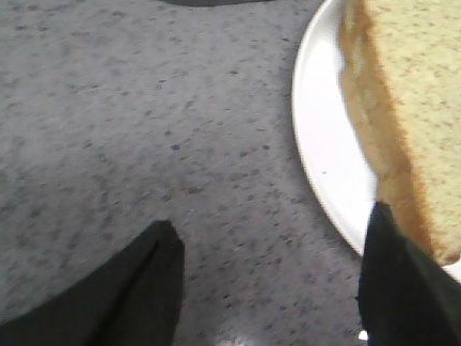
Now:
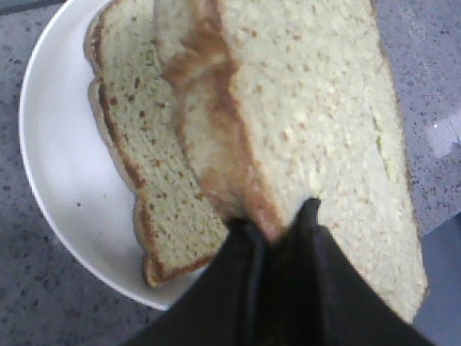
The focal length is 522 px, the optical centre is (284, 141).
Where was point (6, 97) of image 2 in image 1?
[274, 68]
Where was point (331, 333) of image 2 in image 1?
on the gripper
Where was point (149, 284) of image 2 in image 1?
hidden
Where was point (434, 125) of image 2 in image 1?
out of view
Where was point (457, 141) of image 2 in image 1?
out of view
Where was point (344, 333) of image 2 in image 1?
on the gripper
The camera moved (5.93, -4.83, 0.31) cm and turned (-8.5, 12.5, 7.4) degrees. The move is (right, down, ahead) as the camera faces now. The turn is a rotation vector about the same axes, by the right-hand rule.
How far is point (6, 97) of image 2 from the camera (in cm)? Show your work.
Match in image 1: (274, 68)
Lens distortion: small
Without the rotation = (274, 68) rotated by (8.5, -12.5, -7.4) degrees = (140, -7)
Shift in x = 140 - 6 = 134 px
Pixels from centre = 140 - 284 = -144 px
Depth = (focal length * move right - pixels from centre * move ahead) / shift = (522 * 5.93 - (-144) * 0.31) / 134 = (3095.46 - (-44.64)) / 134 = 3140.1 / 134 = 23.4 cm
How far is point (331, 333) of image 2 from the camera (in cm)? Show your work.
Match in image 1: it moves with the camera, so can't triangulate
Estimated depth: about 7.6 cm
